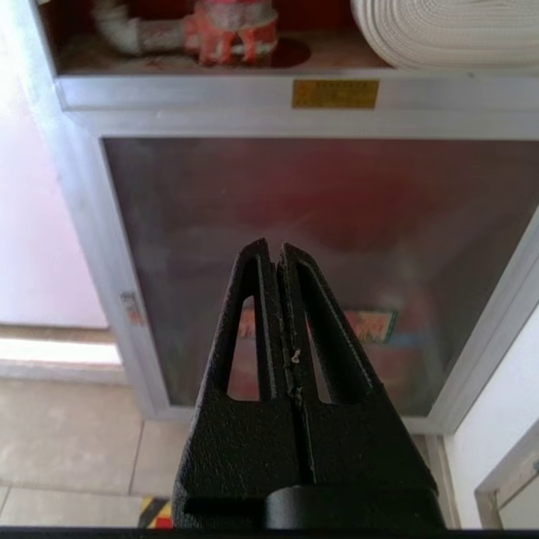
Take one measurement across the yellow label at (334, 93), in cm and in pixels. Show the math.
Actual size ≈ 8.9 cm
Edge pixels: (293, 93), (376, 93)
Size in the image = 376 - 293 = 83 px
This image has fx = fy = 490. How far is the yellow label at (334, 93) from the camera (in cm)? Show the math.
Depth = focal length · actual size / size in the image = 490 · 8.9 / 83 = 52.5 cm
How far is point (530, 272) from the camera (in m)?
0.68
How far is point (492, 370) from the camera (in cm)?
86.0
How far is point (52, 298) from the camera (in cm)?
116.2
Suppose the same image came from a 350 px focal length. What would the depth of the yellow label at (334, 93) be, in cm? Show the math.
Depth = focal length · actual size / size in the image = 350 · 8.9 / 83 = 37.5 cm
